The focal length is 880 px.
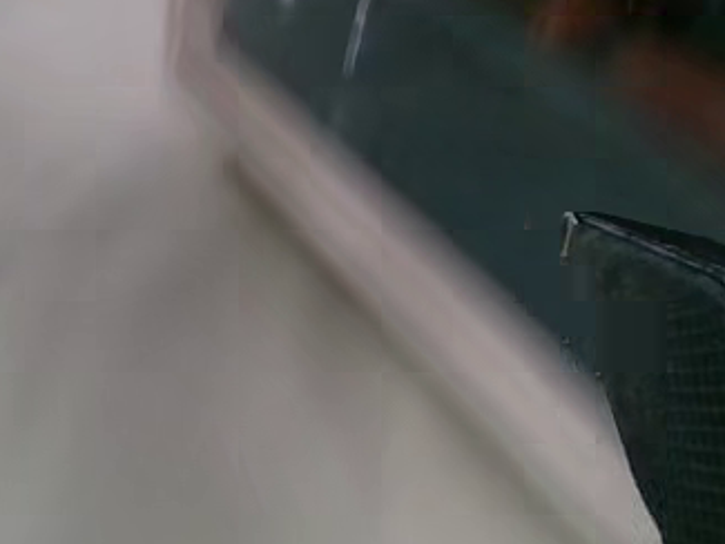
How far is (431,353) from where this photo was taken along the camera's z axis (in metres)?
0.243

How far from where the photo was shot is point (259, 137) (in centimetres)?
28.7

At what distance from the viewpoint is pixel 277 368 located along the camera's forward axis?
27.6 cm

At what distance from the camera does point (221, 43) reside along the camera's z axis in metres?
0.296

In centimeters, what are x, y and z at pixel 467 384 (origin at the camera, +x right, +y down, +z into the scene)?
(2.6, 2.8, 23.5)

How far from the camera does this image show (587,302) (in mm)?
104

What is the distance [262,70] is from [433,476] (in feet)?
0.457

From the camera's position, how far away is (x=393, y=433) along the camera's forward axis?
26.3cm

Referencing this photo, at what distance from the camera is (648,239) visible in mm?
91

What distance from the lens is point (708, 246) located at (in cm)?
8.7

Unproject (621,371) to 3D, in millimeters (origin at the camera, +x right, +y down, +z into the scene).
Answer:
(26, 10, 96)

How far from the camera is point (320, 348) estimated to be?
285 mm

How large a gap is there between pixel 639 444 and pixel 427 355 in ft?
0.501

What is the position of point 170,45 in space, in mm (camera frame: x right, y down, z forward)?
(-68, -80, 302)

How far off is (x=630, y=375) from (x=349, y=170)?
0.592 ft

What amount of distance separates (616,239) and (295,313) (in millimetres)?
208
